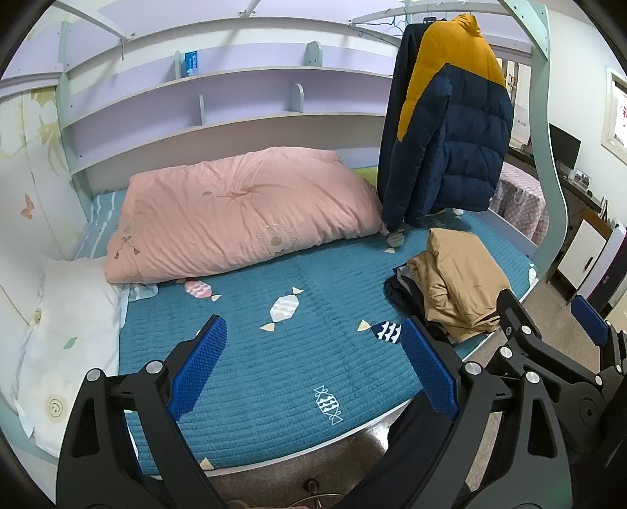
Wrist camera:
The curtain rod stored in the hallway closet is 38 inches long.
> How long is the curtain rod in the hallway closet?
38 inches
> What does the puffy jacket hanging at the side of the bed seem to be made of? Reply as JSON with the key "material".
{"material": "padded fabric"}
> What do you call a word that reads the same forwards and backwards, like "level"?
It is called a palindrome.
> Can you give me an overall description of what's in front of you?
I'm looking at a bed with a curved frame and shelves along the wall behind it. Bedding lies on the mattress, along with a small pile of clothes, and a jacket hangs from the frame. Further back on the right there is a desk area with a dark screen.
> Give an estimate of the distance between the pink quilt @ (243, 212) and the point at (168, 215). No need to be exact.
Around 0.25 m
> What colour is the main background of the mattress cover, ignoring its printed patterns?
Teal blue
